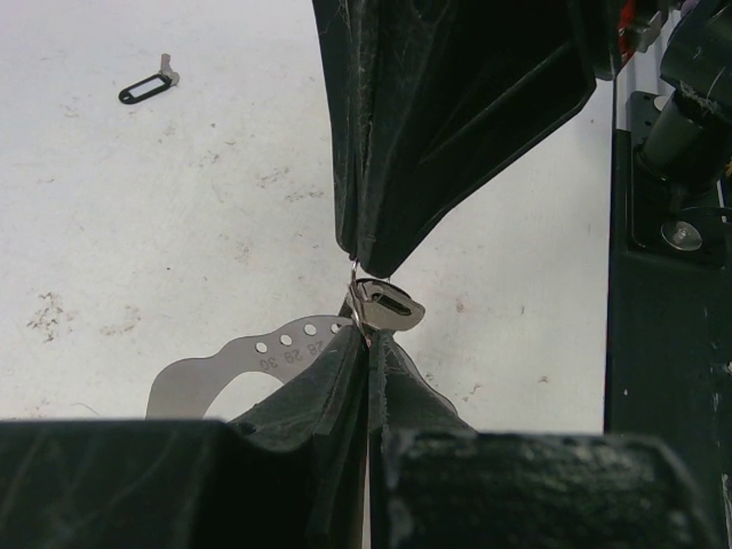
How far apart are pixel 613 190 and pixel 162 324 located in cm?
35.8

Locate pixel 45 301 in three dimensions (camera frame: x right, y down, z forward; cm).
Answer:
(-20.9, 1.8, 32.9)

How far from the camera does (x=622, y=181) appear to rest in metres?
0.40

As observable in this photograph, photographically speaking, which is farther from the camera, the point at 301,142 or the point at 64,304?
the point at 301,142

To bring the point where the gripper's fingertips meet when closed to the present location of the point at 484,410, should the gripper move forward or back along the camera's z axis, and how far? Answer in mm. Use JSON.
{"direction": "forward", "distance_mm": 140}

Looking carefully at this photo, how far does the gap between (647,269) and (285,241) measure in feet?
0.86

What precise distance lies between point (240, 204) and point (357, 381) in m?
0.29

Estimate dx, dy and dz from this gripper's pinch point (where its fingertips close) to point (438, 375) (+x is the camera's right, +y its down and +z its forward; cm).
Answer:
(4.4, 4.3, 15.3)

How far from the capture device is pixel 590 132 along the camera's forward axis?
43.9 cm

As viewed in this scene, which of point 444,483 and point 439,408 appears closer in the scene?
point 444,483

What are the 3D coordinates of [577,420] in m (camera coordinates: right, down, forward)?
(0.125, 0.086, 0.286)

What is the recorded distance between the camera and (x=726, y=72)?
30.1 cm

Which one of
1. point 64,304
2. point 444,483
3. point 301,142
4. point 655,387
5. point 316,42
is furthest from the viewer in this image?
point 316,42

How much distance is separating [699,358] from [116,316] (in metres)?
0.38

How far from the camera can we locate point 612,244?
1.201 feet

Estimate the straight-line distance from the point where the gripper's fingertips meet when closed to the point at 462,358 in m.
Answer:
0.17

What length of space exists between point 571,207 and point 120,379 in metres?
0.34

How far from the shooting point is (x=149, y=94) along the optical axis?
451 mm

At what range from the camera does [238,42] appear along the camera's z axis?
504 millimetres

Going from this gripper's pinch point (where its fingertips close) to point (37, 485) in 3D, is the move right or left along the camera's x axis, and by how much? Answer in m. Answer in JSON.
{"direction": "left", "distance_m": 0.022}

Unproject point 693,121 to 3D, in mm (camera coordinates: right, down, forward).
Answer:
(239, -111, 350)

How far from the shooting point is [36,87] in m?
0.46

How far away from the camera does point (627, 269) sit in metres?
0.35

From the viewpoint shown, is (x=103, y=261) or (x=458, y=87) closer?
(x=458, y=87)

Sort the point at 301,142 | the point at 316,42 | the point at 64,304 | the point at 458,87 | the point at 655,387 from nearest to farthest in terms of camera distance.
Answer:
the point at 458,87
the point at 655,387
the point at 64,304
the point at 301,142
the point at 316,42

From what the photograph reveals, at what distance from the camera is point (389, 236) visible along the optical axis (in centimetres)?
13.3
